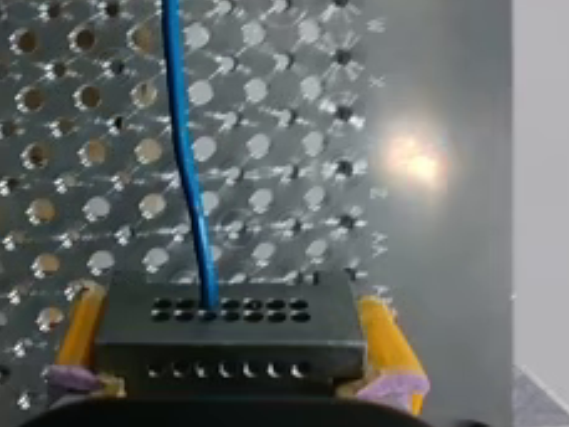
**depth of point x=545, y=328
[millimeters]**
Looks like 301mm.

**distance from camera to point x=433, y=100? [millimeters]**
About 278mm from the camera.

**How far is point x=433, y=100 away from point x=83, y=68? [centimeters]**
About 12.7cm apart.

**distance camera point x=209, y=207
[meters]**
0.271m or so.

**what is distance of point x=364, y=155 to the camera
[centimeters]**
I'd say 27.7cm.

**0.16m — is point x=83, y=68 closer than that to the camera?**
no

